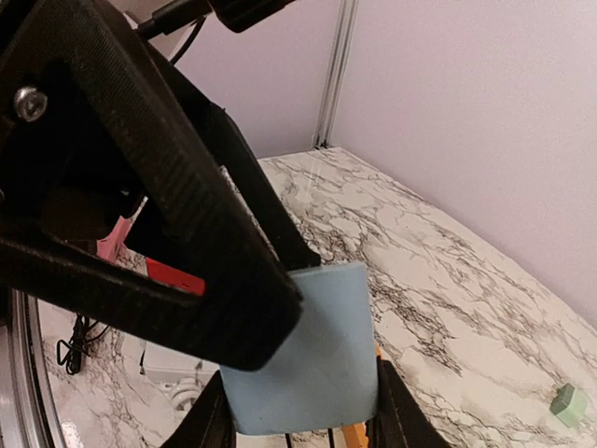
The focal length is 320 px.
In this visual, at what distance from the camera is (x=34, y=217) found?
2.24 inches

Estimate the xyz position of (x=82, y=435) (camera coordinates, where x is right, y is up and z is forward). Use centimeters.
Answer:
(-18.1, -18.5, 19.6)

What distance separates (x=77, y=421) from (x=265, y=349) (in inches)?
11.20

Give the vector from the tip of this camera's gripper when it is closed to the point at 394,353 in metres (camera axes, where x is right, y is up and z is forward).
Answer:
(0.114, -0.095, 0.235)

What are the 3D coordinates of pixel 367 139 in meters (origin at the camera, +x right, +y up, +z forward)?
(0.189, 0.201, 0.758)

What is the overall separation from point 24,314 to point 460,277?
0.601 meters

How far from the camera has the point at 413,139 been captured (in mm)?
657

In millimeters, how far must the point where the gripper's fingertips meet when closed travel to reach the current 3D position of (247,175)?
71

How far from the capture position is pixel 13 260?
0.155 ft

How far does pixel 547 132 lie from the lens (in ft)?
1.394

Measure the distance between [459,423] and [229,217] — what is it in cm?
34.7

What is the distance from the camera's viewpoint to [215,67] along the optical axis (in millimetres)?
585

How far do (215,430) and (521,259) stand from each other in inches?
25.24

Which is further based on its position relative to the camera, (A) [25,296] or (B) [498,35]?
(B) [498,35]

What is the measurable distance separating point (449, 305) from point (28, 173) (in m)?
0.461

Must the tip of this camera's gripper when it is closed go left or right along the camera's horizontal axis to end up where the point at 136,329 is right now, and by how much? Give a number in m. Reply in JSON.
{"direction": "left", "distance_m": 0.030}

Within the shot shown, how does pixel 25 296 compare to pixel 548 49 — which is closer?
pixel 25 296

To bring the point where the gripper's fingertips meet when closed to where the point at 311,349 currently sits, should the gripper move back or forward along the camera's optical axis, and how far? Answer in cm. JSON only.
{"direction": "back", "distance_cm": 1.9}

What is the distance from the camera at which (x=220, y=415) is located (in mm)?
75

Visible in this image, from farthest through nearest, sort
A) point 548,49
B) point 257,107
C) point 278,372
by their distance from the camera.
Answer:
point 257,107, point 548,49, point 278,372

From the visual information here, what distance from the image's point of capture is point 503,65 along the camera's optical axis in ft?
1.492

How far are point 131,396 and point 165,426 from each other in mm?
43

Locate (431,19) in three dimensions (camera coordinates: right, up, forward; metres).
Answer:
(0.292, 0.421, 0.536)

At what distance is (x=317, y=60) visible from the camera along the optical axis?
73.3cm

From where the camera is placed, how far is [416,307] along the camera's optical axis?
391 millimetres

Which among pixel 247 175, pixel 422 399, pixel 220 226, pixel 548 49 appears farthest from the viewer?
pixel 548 49
